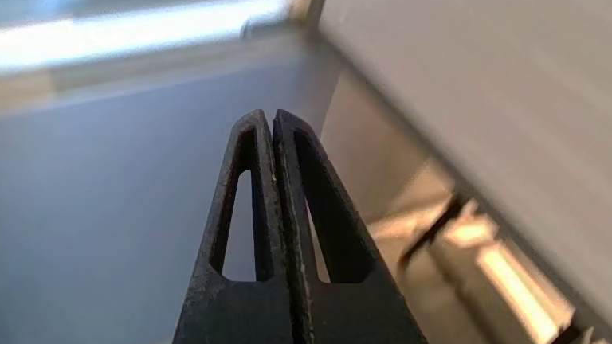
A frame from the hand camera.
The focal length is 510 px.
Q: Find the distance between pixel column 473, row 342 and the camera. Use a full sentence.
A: The camera is separated from pixel column 473, row 342 by 121.9 centimeters.
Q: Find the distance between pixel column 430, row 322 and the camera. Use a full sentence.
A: The camera is separated from pixel column 430, row 322 by 122.8 centimeters.
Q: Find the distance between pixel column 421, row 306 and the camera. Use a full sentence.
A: The camera is separated from pixel column 421, row 306 by 124.8 centimeters.
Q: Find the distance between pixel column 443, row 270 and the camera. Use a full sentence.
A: The camera is separated from pixel column 443, row 270 by 131.0 centimeters.
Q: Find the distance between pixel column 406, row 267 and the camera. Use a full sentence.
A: The camera is separated from pixel column 406, row 267 by 129.4 centimeters.
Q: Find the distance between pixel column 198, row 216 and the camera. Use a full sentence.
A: The camera is separated from pixel column 198, row 216 by 80.8 centimeters.
